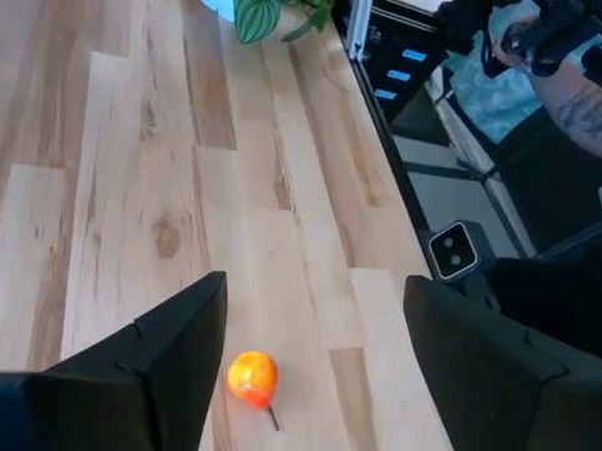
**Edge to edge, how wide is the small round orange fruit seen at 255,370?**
3.1 centimeters

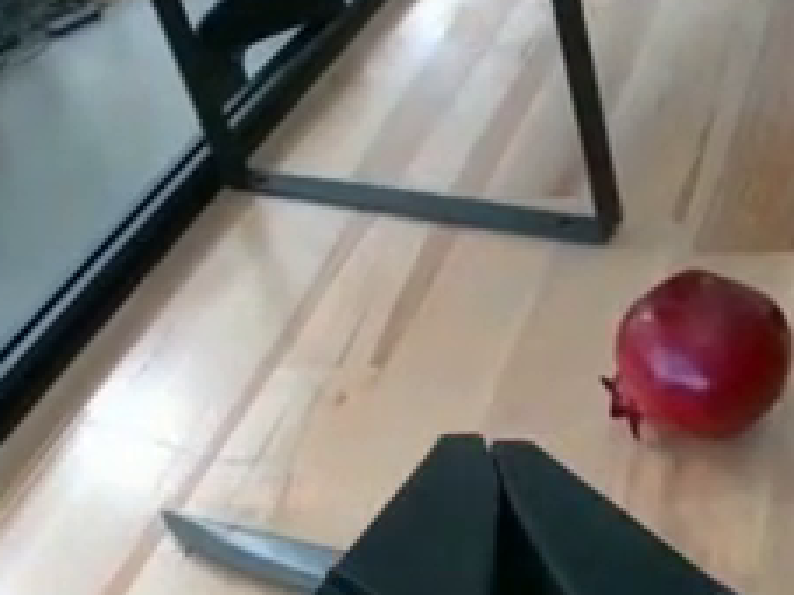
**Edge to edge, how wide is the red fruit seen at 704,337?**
4.6 centimeters

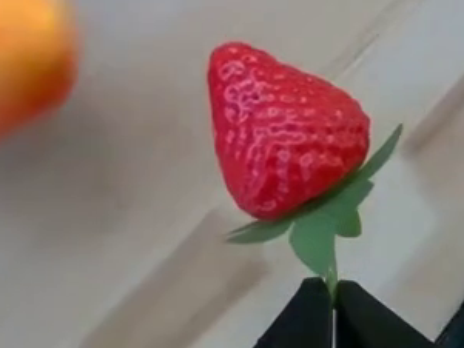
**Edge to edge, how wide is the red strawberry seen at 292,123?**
3.0 centimeters

